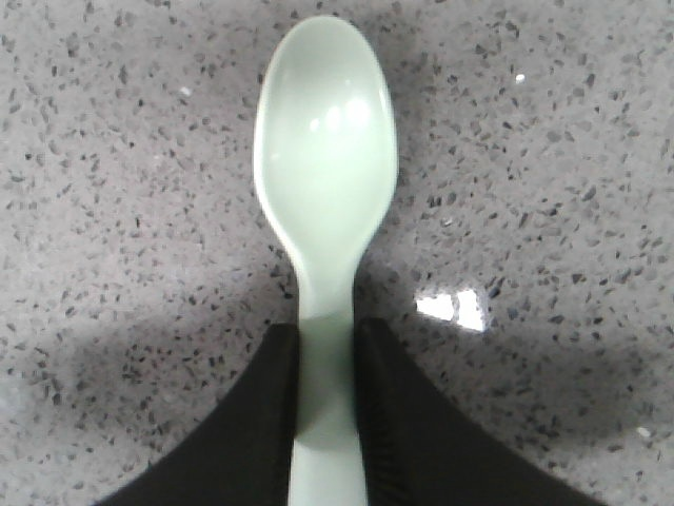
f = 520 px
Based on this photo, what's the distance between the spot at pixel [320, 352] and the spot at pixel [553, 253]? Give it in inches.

roughly 2.3 in

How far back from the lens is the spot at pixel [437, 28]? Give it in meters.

About 0.115 m.

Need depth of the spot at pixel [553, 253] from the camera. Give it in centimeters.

About 12.0 cm.

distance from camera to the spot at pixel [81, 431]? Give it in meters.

Roughly 0.127 m.

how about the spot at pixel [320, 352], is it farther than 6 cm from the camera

Yes

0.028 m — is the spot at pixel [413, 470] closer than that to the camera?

No

